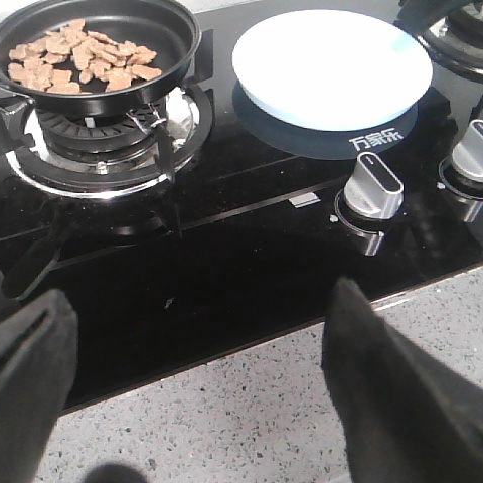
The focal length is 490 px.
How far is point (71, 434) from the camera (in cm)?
28.0
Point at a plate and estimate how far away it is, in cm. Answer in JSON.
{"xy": [323, 69], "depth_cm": 49.8}
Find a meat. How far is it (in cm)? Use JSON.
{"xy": [106, 59], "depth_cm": 38.8}
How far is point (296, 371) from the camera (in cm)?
30.2
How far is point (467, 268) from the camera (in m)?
0.344
